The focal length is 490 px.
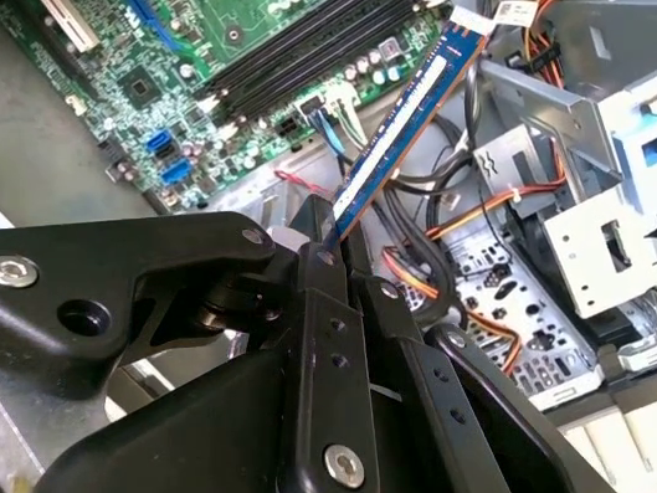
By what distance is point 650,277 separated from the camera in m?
0.236

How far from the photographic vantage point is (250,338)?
0.110 metres

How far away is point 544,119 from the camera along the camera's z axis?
10.45 inches

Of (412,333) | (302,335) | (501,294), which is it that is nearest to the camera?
(302,335)

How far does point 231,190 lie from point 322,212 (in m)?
0.227

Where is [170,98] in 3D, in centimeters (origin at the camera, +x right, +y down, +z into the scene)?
(-10.6, -9.9, 32.4)

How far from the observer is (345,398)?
0.251ft

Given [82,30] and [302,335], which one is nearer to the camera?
[302,335]

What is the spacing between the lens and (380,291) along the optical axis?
0.125 m

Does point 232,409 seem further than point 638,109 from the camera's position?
No

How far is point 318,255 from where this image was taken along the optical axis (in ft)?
0.411

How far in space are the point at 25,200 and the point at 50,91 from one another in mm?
109

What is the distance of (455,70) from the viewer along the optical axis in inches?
5.15

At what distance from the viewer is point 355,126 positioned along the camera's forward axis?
298mm

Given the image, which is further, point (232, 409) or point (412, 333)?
point (412, 333)

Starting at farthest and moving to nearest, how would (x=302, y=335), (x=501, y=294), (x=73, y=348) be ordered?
1. (x=501, y=294)
2. (x=302, y=335)
3. (x=73, y=348)

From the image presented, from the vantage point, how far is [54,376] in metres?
0.063

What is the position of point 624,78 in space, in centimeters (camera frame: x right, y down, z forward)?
(15.8, -9.0, 26.9)

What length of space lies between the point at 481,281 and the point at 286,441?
32.2 centimetres

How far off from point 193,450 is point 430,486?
0.119 ft

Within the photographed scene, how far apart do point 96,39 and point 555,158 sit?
0.981ft

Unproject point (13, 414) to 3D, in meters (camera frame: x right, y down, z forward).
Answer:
(-0.041, 0.022, 0.061)

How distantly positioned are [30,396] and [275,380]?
0.036 m
